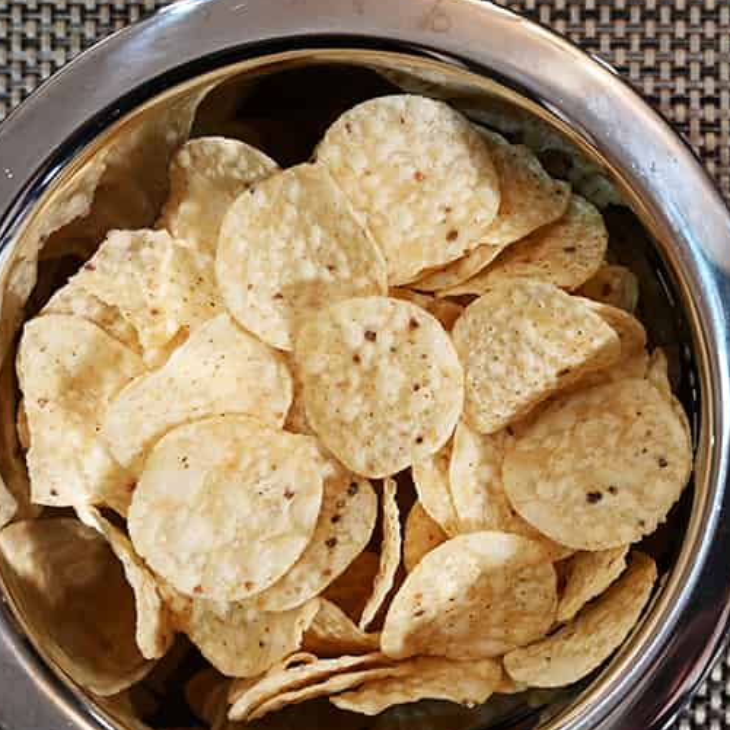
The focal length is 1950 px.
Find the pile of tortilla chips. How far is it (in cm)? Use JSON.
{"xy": [348, 430], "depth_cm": 50.7}
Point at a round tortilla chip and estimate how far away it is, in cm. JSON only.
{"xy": [73, 410], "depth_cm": 49.8}
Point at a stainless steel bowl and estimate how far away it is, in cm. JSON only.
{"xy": [117, 174], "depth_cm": 49.7}
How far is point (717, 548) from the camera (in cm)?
47.6
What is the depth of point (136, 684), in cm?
50.8
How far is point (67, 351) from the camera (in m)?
0.496
